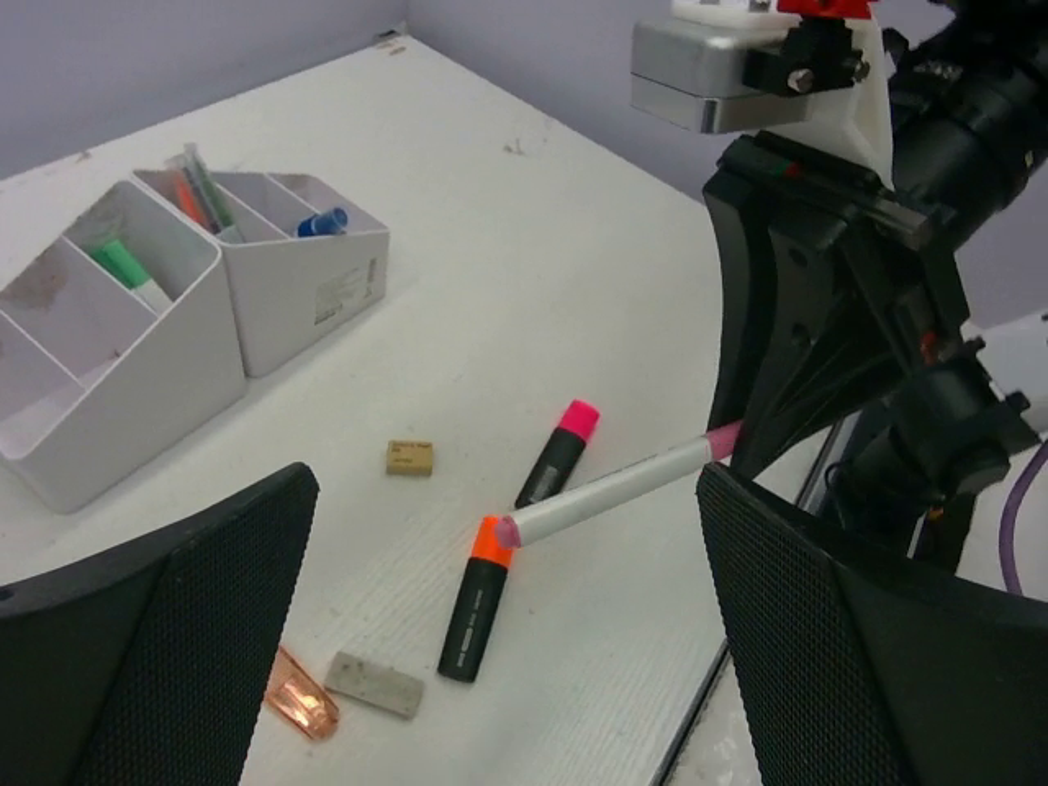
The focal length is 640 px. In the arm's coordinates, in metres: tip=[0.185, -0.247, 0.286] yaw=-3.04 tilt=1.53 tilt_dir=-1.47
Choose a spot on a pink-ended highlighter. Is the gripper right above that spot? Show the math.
Pink-ended highlighter: pixel (551, 516)
Spot straight below the gripper: (423, 749)
Error right in the image ≈ 0.028 m
Error up in the image ≈ 0.036 m
Image right, in the arm's axes = (cos(yaw), sin(yaw)) = (cos(-3.04), sin(-3.04)) = (-0.995, -0.101)
Image up, in the arm's axes = (-sin(yaw), cos(yaw)) = (0.101, -0.995)
Move = error right · image right + error up · image up = 0.028 · (-0.995, -0.101) + 0.036 · (0.101, -0.995) = (-0.024, -0.039) m
Target = tip + move = (0.185, -0.247) + (-0.024, -0.039) = (0.161, -0.286) m
Length of the move = √((-0.024)² + (-0.039)²) = 0.046 m
Lined up (within 0.02 m)? 0.046 ≥ 0.02, so no
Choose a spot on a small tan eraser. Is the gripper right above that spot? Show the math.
Small tan eraser: pixel (405, 457)
Spot straight below the gripper: (423, 749)
Error right in the image ≈ -0.033 m
Error up in the image ≈ 0.182 m
Image right, in the arm's axes = (cos(yaw), sin(yaw)) = (cos(-3.04), sin(-3.04)) = (-0.995, -0.101)
Image up, in the arm's axes = (-sin(yaw), cos(yaw)) = (0.101, -0.995)
Move = error right · image right + error up · image up = -0.033 · (-0.995, -0.101) + 0.182 · (0.101, -0.995) = (0.051, -0.178) m
Target = tip + move = (0.185, -0.247) + (0.051, -0.178) = (0.236, -0.425) m
Length of the move = √(0.051² + (-0.178)²) = 0.185 m
Lined up (within 0.02 m)? 0.185 ≥ 0.02, so no
